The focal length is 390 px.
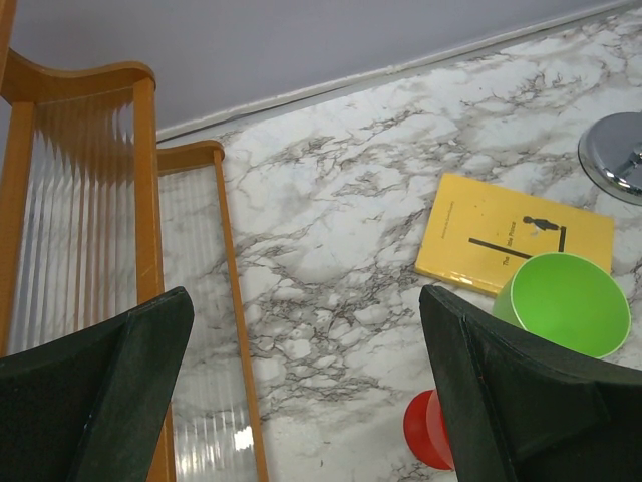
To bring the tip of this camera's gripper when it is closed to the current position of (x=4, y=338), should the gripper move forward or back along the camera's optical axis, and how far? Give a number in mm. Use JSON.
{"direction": "forward", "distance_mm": 152}

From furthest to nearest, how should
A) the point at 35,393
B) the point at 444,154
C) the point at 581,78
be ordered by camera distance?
the point at 581,78 → the point at 444,154 → the point at 35,393

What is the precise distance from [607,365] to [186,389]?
0.43m

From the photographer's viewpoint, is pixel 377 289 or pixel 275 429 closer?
pixel 275 429

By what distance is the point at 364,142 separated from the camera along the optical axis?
570mm

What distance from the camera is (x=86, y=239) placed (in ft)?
1.60

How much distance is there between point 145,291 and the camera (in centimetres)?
30.9

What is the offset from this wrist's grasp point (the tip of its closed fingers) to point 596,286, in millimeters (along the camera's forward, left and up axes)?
(152, -218, -13)

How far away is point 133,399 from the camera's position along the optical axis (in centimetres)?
10.3

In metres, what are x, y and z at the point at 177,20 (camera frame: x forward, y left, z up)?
(0.474, 0.180, 0.275)

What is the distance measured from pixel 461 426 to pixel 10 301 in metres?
0.36

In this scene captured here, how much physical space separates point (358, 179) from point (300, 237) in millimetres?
118

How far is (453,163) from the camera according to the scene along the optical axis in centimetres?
54.7

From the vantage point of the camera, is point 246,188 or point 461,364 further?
point 246,188

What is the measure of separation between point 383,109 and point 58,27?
421 millimetres

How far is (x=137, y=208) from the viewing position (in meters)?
0.35

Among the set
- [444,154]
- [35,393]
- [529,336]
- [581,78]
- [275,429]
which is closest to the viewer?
[35,393]

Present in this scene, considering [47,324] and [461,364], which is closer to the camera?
[461,364]

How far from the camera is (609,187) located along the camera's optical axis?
0.51 metres

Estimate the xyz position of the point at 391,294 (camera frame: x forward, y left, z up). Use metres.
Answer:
(0.466, -0.079, -0.057)

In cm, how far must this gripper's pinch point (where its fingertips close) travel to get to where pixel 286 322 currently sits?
31.8

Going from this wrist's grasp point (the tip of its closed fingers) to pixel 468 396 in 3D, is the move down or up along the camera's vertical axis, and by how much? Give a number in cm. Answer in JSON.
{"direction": "down", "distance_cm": 2.1}

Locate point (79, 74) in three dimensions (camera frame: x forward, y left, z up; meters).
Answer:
(0.404, 0.254, 0.178)

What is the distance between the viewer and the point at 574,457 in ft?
0.21

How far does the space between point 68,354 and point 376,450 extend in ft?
1.24

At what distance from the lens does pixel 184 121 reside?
23.58 inches

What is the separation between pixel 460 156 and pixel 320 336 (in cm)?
32.0
